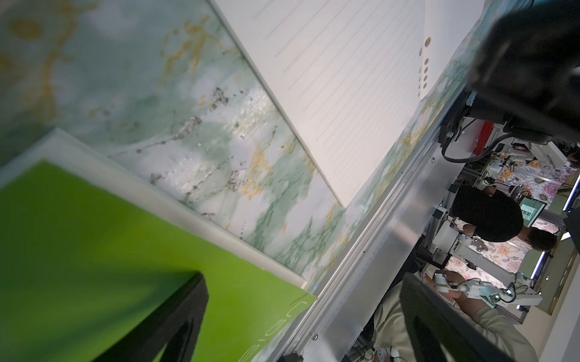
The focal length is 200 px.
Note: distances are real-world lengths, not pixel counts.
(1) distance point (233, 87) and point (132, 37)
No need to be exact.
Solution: About 4 cm apart.
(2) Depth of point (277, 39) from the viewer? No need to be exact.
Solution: Roughly 9 cm from the viewpoint.
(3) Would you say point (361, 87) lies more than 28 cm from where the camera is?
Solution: no
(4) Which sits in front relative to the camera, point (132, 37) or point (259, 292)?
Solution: That would be point (132, 37).
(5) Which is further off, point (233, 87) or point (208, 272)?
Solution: It would be point (208, 272).
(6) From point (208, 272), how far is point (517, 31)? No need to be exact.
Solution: Just about 15 cm.
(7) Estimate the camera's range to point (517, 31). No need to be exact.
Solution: It's 4 cm away.
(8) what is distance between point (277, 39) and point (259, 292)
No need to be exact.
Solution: ~17 cm
